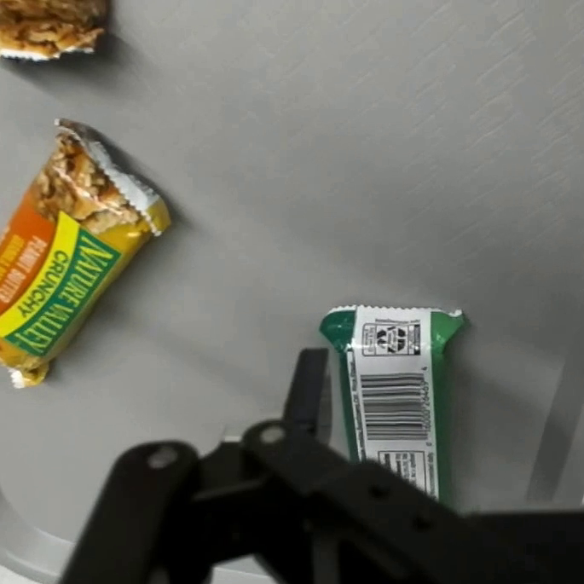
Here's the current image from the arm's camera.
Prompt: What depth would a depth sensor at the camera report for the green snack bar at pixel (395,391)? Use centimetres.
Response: 24.3cm.

